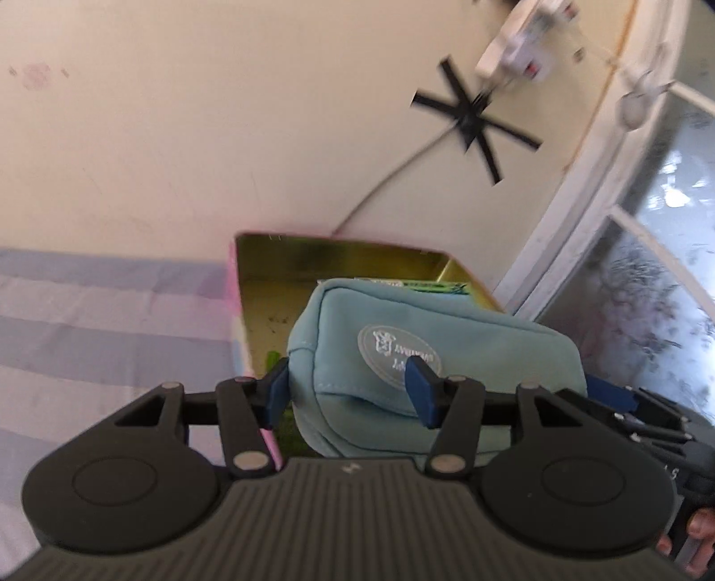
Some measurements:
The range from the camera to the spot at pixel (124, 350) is 9.1 inches.
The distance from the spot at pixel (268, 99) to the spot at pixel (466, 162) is 10.0 inches.
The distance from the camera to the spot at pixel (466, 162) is 15.1 inches.
